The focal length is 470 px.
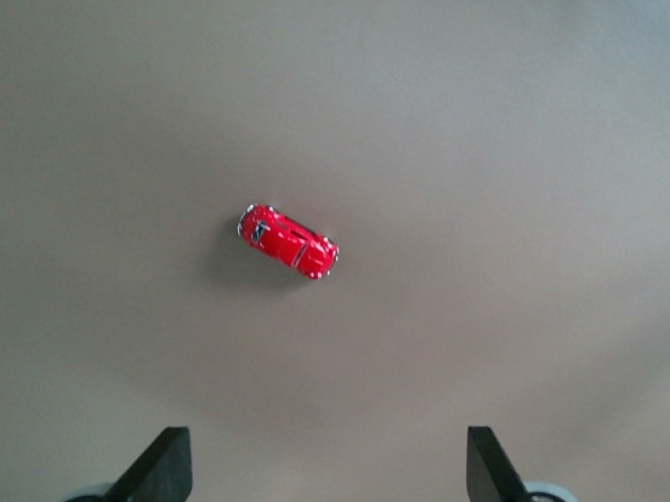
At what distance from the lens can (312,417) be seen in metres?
0.59

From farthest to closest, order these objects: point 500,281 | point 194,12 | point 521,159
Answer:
point 500,281
point 521,159
point 194,12

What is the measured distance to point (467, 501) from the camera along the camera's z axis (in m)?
0.63

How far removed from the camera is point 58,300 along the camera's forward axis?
55.0cm

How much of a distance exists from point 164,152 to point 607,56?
484 millimetres

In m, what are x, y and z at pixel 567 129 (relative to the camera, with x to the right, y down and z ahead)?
(0.257, -0.135, 0.506)

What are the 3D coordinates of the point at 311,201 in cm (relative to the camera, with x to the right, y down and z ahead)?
(-2.5, -5.4, 52.3)

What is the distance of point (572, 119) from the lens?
50.3 cm

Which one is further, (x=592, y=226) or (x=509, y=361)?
(x=509, y=361)

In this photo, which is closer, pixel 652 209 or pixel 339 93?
pixel 339 93

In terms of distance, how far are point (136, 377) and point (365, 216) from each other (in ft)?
1.11

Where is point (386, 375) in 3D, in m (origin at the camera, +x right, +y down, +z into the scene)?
(0.064, 0.154, 0.577)

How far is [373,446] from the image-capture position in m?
0.60

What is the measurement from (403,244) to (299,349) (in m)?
0.18

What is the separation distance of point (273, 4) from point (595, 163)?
38.6 cm

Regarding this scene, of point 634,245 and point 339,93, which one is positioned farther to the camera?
point 634,245

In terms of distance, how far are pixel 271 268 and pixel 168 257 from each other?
0.380ft

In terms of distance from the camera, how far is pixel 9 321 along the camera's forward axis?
21.94 inches

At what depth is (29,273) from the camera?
0.54 metres

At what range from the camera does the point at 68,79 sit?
0.49m

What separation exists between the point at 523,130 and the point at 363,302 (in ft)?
0.86

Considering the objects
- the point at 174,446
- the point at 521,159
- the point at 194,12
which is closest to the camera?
the point at 174,446

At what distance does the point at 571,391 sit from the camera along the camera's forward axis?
1.918 feet
